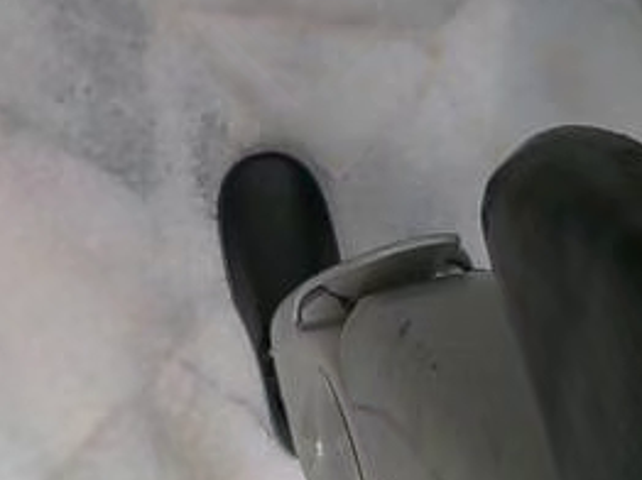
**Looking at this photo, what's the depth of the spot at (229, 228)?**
about 60.7 cm

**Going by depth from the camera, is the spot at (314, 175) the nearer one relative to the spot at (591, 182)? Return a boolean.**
false

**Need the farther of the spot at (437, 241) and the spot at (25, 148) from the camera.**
the spot at (25, 148)

